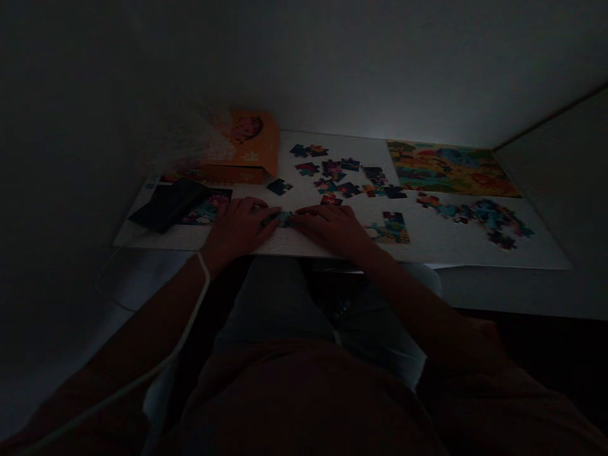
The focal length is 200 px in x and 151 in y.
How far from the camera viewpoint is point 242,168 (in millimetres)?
358

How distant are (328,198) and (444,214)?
26.1 centimetres

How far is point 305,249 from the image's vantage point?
0.359 metres

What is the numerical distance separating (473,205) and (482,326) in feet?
1.865

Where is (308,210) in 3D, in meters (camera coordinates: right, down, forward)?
(0.006, -0.043, 0.368)

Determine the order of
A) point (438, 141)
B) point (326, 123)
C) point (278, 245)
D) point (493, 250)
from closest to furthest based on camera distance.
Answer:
1. point (278, 245)
2. point (493, 250)
3. point (326, 123)
4. point (438, 141)

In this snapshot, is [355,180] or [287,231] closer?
[287,231]

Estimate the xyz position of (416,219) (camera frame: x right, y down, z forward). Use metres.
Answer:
(0.236, -0.024, 0.456)

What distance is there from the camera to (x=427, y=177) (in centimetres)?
52.9

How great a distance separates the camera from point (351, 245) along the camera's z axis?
35.0 centimetres

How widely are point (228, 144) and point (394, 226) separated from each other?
0.395 meters

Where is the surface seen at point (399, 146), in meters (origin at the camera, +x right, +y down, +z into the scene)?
(0.255, -0.295, 0.572)

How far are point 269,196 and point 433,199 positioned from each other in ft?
1.234

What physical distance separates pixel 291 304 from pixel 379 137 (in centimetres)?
62.6

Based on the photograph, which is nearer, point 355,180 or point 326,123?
point 355,180

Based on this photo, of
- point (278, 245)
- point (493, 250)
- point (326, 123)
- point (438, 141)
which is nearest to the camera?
point (278, 245)

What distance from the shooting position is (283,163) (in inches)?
17.94

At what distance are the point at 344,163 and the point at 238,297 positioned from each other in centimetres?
52.5

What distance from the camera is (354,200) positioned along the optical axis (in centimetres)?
44.5

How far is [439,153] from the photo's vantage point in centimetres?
58.3

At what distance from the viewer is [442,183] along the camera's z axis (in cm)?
52.7

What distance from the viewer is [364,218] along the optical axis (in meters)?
0.428

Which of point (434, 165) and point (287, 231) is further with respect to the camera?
point (434, 165)
